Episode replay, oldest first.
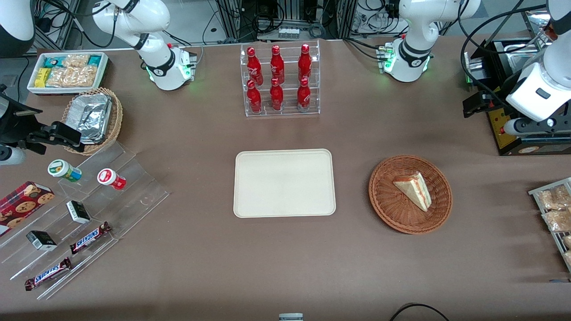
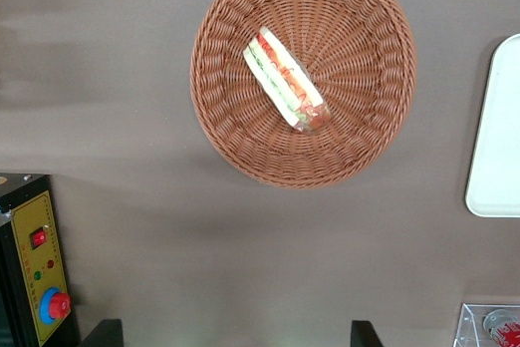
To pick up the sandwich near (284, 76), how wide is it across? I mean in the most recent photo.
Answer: 4.9 cm
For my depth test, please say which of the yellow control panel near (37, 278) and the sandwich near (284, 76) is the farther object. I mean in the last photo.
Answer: the yellow control panel
